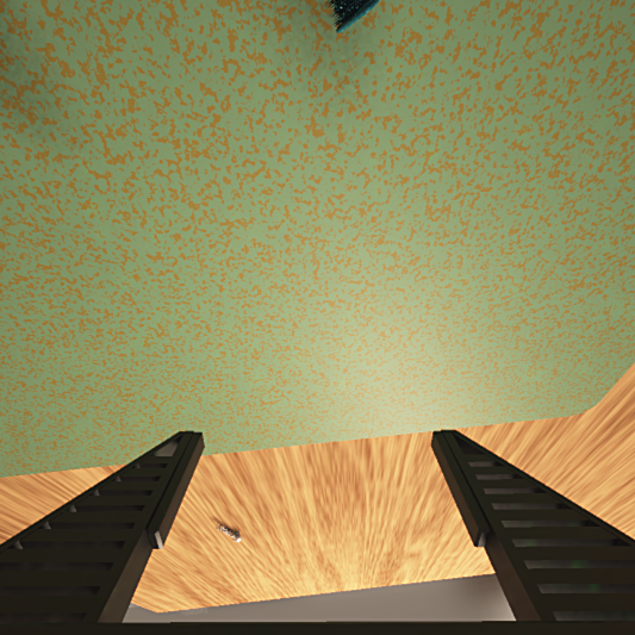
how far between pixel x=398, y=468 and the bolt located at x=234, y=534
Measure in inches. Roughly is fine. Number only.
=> 6
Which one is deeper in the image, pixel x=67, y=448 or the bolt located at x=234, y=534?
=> bolt located at x=234, y=534
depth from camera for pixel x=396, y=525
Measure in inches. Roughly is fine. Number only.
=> 12
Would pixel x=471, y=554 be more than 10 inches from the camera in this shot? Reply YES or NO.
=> YES
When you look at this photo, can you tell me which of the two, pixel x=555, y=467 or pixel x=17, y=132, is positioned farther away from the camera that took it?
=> pixel x=555, y=467
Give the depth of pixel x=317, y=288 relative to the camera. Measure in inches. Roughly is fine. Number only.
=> 5
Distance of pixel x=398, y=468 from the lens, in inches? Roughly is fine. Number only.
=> 9
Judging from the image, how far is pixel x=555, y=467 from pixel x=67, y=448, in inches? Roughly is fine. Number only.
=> 13
